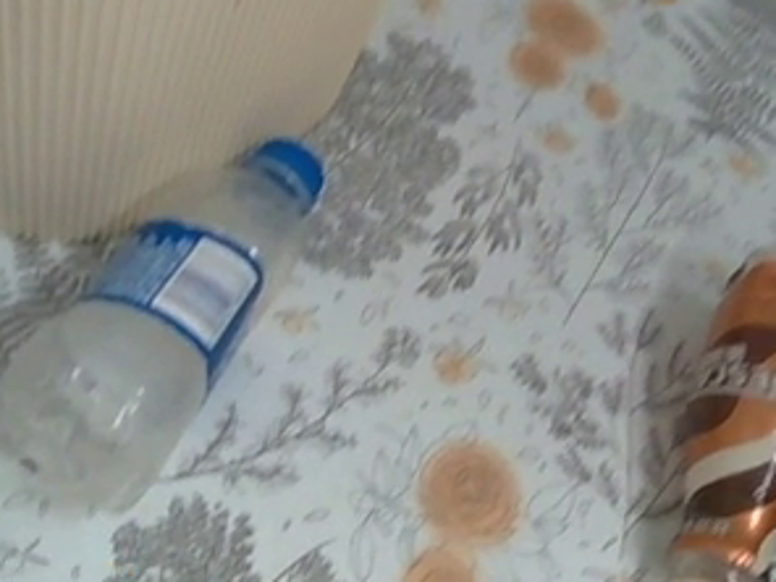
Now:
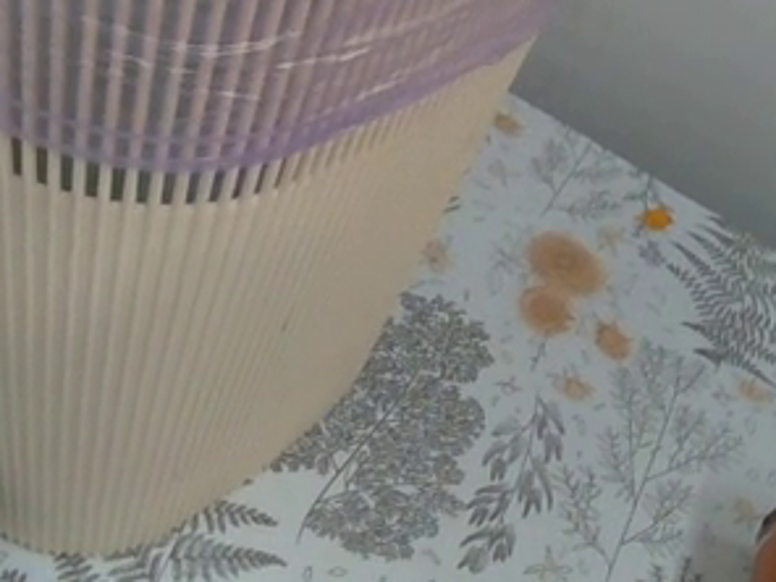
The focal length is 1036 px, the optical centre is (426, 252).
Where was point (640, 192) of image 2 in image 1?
out of view
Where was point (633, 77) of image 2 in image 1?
out of view
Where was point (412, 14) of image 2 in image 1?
out of view
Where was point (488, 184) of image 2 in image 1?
out of view
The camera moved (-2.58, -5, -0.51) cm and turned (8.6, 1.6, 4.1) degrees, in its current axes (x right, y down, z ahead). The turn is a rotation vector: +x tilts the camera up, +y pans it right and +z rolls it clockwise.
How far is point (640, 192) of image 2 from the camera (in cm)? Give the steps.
Match in image 1: out of view, so can't triangulate
Depth by eye ≈ 65.1 cm
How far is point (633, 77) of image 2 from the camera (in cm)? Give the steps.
Match in image 1: out of view, so can't triangulate
Depth by eye ≈ 79.2 cm
